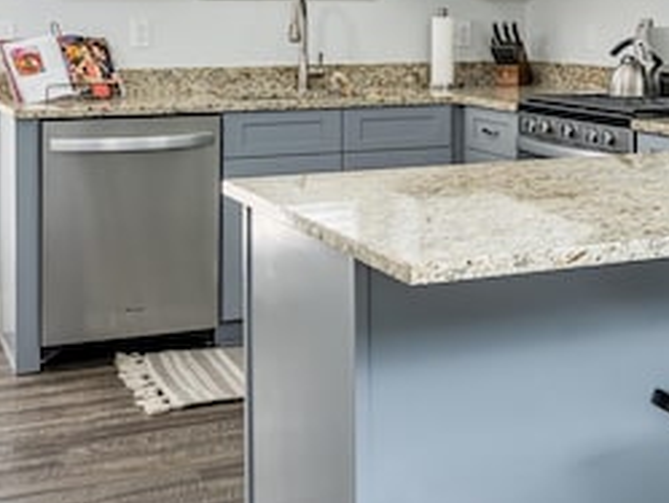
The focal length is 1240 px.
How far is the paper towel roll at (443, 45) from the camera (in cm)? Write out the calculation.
Edge pixels: (442, 10), (442, 91)
Physical span ~ 34.4 cm
Apparent span = 91 - 10 = 81 px
Distance = focal length * physical span / apparent span = 1240 * 34.4 / 81 = 526.6 cm
